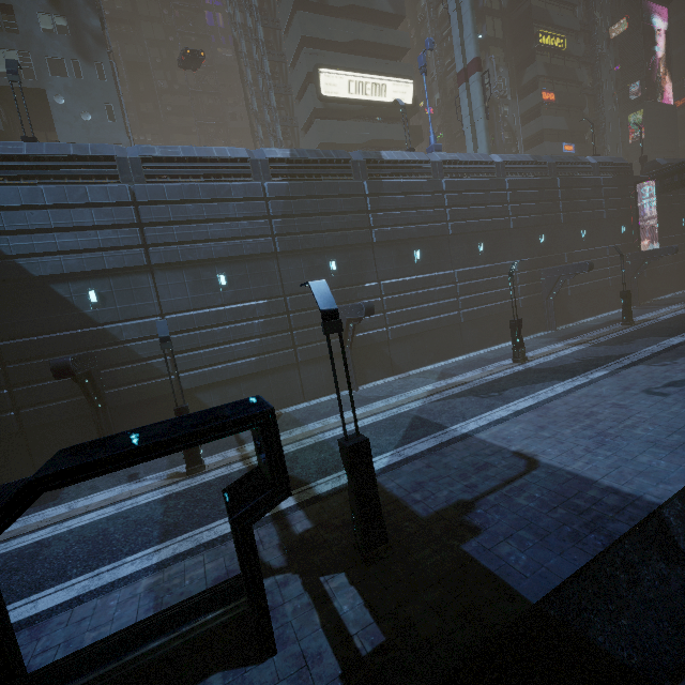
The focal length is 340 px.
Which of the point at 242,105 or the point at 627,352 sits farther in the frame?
the point at 242,105

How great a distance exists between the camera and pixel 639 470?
816 centimetres

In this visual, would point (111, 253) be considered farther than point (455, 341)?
No

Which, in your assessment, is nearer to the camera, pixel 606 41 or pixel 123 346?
pixel 123 346

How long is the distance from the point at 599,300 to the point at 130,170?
36.4 meters

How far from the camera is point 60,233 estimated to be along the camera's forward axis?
14.3 meters

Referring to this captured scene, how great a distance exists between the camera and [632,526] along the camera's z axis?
21.5ft

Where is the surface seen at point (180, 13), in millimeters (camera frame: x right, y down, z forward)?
(-23332, -47356, 49281)

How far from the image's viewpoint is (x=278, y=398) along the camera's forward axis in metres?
18.6

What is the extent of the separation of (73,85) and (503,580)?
38.2m

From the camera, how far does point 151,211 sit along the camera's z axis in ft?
51.3

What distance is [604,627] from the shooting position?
5457mm

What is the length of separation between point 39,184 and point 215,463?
1370 cm

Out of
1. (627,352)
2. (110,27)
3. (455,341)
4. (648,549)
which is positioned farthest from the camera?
(110,27)

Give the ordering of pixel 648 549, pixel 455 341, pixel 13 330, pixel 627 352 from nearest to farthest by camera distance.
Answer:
pixel 648 549
pixel 13 330
pixel 627 352
pixel 455 341

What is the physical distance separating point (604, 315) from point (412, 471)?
29795 mm

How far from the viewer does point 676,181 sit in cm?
3136

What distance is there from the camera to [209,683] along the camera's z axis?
16.6ft

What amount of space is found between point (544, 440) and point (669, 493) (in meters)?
3.24

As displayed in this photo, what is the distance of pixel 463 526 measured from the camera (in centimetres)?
735

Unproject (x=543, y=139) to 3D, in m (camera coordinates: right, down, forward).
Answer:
(24.33, -24.59, 41.53)

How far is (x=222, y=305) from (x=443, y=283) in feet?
46.5

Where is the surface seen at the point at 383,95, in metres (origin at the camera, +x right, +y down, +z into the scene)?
(4.01, -24.02, 33.34)
